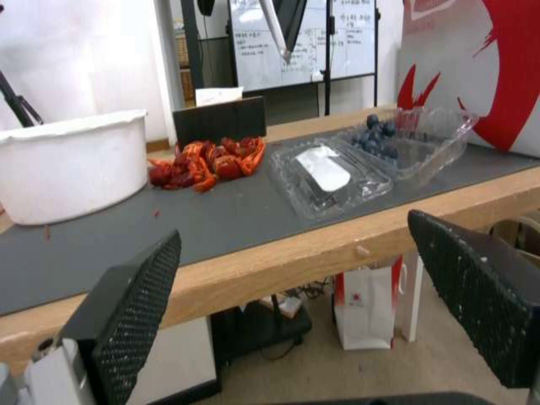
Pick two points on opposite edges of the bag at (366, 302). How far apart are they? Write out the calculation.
Real span ≈ 24.7 cm
Edge pixels: (334, 304), (396, 302)
Apparent span = sqrt((396 - 334)^2 + (304 - 302)^2) = 62 px
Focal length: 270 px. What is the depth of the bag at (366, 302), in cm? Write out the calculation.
Depth = focal length * real span / apparent span = 270 * 24.7 / 62 = 107.6 cm
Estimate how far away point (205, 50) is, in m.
2.631
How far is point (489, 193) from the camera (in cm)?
28.4
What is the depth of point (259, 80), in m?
2.477
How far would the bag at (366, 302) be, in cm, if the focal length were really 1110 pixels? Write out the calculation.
Depth = focal length * real span / apparent span = 1110 * 24.7 / 62 = 442.2 cm
